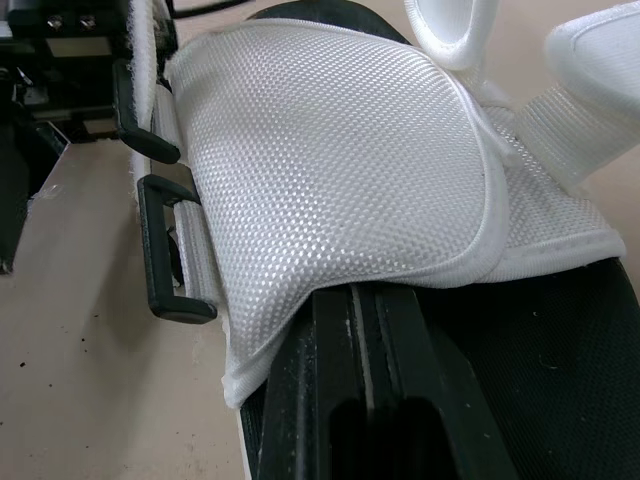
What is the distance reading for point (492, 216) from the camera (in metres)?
0.083

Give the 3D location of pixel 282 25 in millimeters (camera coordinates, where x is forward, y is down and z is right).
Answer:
(116, -64, -12)

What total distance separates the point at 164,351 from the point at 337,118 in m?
0.084

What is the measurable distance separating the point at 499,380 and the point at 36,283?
0.162 meters

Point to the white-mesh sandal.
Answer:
(330,149)

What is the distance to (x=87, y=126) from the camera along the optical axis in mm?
156

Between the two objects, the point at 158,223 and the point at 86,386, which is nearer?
the point at 158,223

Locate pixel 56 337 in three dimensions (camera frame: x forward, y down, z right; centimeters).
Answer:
(13.0, 3.2, -8.9)

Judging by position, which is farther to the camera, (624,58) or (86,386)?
(86,386)

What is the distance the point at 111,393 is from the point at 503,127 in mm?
138

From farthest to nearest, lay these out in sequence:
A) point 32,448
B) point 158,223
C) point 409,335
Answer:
point 32,448, point 158,223, point 409,335

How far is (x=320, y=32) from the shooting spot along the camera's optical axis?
11.6 centimetres

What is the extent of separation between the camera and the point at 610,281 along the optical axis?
9.6 centimetres

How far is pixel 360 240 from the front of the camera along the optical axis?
7.0 centimetres

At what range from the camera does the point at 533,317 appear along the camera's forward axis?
0.098 metres

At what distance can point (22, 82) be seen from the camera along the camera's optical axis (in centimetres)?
13.1

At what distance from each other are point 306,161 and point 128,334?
0.281 ft

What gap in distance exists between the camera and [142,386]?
0.366 feet
